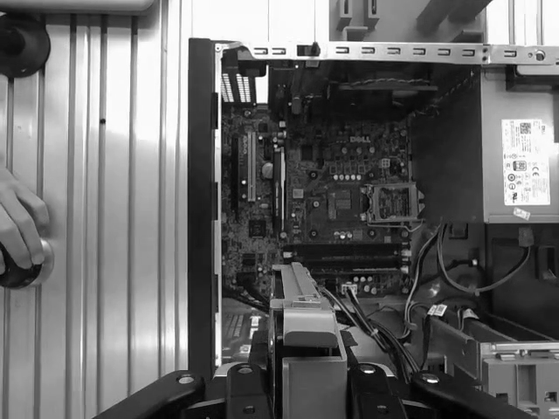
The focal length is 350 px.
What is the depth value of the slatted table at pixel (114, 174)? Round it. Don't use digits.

Eighteen inches.

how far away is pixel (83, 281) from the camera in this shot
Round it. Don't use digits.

Eighteen inches.

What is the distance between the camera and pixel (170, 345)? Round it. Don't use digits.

Eighteen inches.

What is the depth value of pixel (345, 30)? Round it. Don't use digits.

Seventeen inches.

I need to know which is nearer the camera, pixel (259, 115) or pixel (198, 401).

Pixel (198, 401).

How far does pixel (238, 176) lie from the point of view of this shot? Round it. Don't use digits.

Seventeen inches.

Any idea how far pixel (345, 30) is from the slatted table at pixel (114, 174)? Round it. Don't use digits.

Fourteen inches.

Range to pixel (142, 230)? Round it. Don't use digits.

Eighteen inches.

